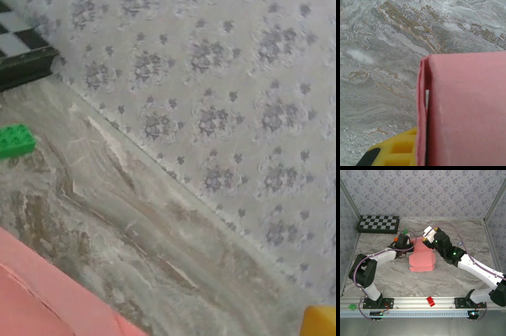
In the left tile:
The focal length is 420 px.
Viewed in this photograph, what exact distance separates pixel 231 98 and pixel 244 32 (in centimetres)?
8.4

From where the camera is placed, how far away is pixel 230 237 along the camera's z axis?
1.935ft

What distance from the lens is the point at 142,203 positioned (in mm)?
545

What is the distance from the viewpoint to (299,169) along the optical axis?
0.544 meters

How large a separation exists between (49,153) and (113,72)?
16.0cm

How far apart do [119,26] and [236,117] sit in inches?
7.81

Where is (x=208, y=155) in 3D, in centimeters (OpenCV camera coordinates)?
(5.6, -1.7, 59.3)

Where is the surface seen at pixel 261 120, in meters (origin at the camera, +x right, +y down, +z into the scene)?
(0.118, -0.060, 0.537)

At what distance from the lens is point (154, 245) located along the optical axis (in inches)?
20.07

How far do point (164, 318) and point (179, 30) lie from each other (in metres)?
0.346

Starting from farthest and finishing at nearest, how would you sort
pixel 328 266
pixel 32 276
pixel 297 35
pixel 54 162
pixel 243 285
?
pixel 328 266 → pixel 243 285 → pixel 54 162 → pixel 297 35 → pixel 32 276

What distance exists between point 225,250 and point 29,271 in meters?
0.386

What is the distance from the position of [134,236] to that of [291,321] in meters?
0.235

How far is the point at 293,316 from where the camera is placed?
0.554 m

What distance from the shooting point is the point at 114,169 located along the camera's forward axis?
1.824ft

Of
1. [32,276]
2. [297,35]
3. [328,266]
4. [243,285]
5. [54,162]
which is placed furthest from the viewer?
[328,266]

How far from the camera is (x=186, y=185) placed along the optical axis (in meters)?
0.623

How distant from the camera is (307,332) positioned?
94 mm

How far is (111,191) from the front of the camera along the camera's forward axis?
0.531 metres

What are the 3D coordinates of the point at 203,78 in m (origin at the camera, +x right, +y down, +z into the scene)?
(0.046, -0.115, 0.544)

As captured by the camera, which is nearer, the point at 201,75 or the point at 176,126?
the point at 201,75

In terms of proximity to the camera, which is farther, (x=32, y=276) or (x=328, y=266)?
(x=328, y=266)

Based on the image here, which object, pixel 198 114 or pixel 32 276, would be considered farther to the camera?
pixel 198 114
